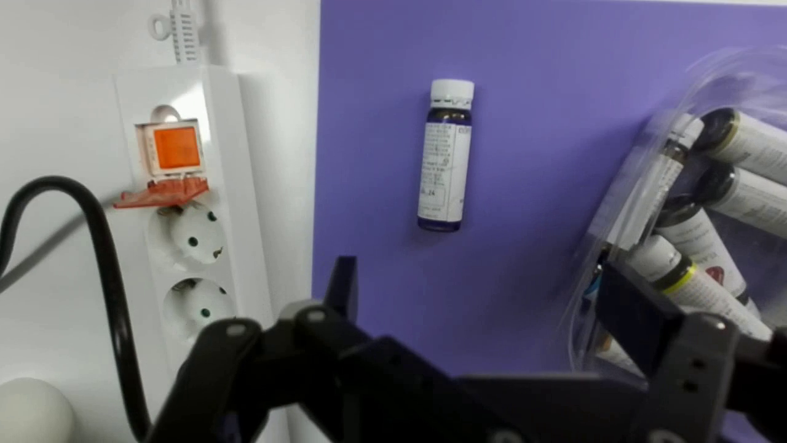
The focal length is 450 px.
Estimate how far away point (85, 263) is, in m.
0.280
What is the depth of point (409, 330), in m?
0.271
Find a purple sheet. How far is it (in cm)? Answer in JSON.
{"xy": [575, 65], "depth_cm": 23.7}
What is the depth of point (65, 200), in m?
0.273
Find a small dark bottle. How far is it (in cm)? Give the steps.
Location: (449, 120)
Opposite edges: (438, 230), (453, 79)
Apparent size = √((453 − 438)² + (230 − 79)²) = 152 px
Physical size ≈ 7.6 cm
Distance = focal length × physical size / apparent size = 450 × 7.6 / 152 = 22.5 cm
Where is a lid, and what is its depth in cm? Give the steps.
Location: (452, 91)
Opposite edges: (431, 91), (473, 95)
Apparent size = √((473 − 431)² + (95 − 91)²) = 42 px
Physical size ≈ 2.1 cm
Distance = focal length × physical size / apparent size = 450 × 2.1 / 42 = 22.5 cm
